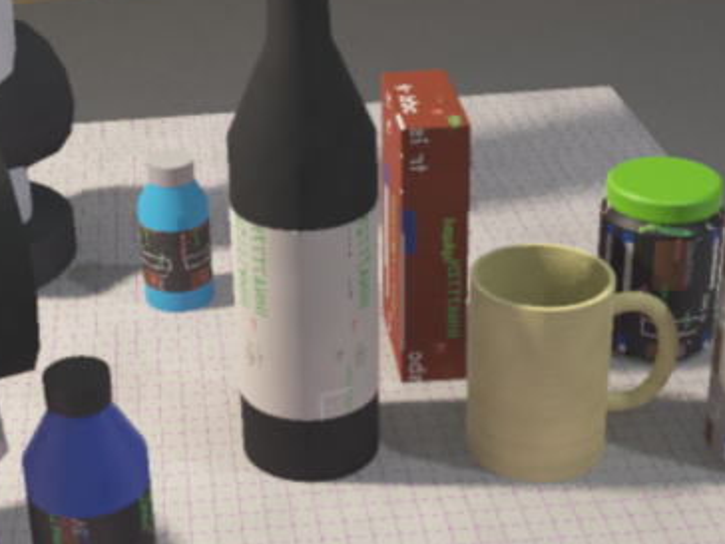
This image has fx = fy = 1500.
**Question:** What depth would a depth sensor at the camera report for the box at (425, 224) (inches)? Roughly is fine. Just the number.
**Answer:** 33

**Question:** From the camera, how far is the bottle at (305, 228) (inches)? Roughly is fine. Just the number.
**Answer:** 29

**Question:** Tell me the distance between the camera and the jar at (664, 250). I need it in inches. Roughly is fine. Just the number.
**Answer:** 34

